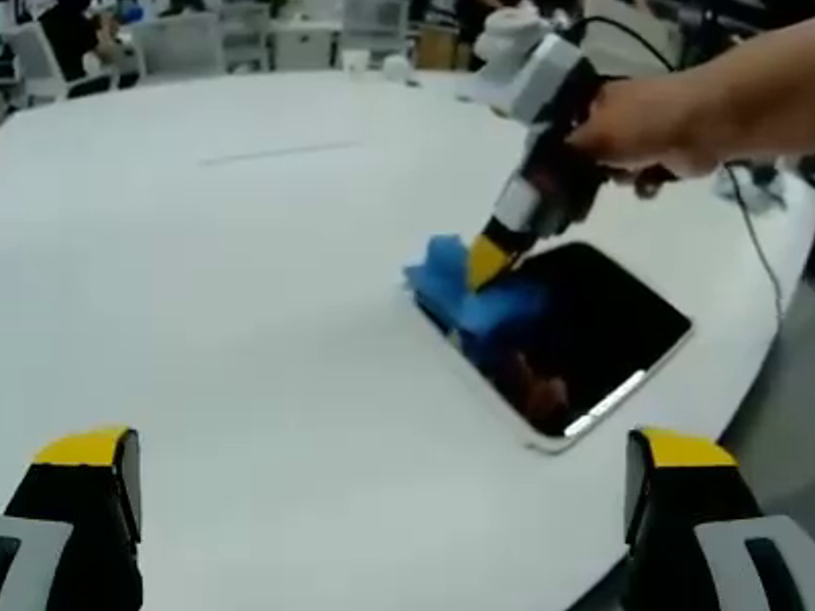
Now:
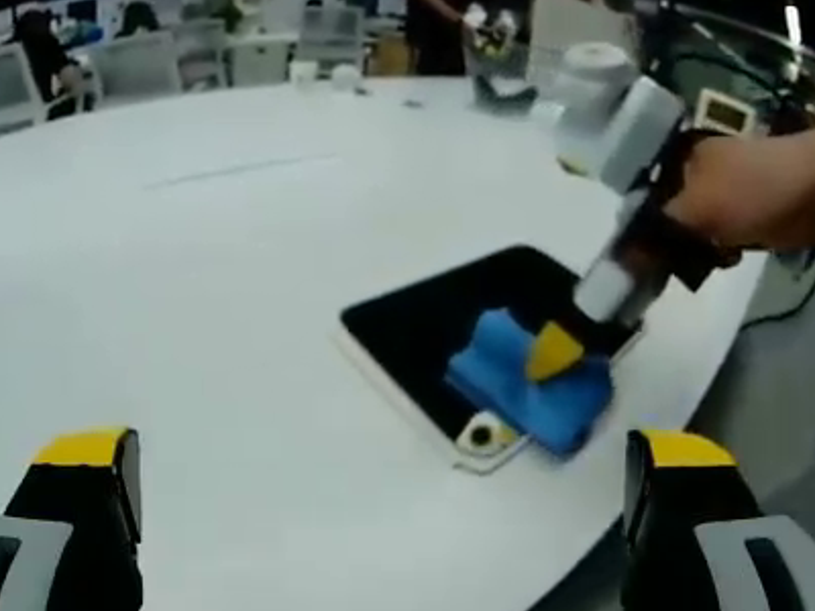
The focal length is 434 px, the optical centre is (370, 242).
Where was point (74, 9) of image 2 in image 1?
out of view
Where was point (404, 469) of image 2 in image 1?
[471, 447]
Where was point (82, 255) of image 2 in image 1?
[137, 224]
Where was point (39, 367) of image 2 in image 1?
[92, 333]
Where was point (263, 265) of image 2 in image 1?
[326, 244]
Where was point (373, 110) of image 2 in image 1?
[424, 102]
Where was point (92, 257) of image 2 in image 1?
[148, 227]
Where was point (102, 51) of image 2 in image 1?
[146, 30]
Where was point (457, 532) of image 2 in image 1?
[521, 510]
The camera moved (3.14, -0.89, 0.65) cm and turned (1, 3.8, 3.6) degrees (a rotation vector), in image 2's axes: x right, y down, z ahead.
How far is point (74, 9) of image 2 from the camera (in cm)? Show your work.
Match in image 1: out of view, so can't triangulate
Depth by eye ≈ 387.6 cm
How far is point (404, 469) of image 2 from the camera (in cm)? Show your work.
Match in image 1: (471, 447)
Lens distortion: too large to triangulate
Depth by eye ≈ 21.8 cm
